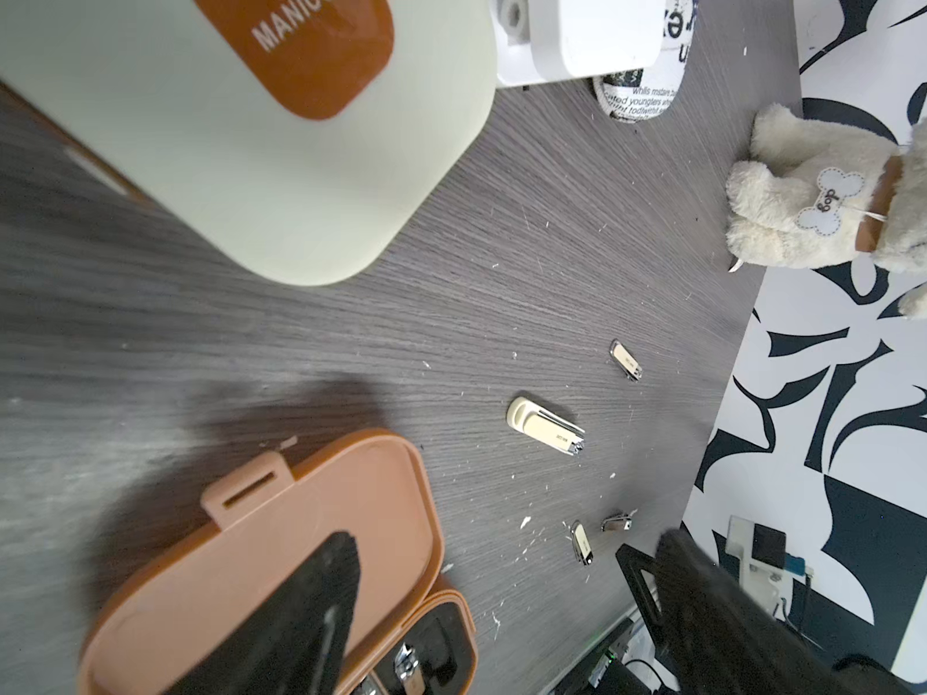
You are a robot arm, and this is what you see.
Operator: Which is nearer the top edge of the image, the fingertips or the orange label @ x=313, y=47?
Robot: The orange label @ x=313, y=47
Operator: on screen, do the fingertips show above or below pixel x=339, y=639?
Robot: Above
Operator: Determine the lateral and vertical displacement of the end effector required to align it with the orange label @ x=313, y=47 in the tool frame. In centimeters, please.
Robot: Left: 4.4 centimeters / up: 10.3 centimeters
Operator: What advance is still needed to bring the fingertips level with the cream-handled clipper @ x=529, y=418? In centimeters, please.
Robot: 12.7 centimeters
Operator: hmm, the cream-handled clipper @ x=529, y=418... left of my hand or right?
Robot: Right
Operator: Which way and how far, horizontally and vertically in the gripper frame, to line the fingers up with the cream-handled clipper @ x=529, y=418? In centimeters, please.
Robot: Right: 1.9 centimeters / down: 6.0 centimeters
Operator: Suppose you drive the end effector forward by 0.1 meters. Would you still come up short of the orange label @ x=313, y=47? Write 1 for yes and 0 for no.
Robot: 0
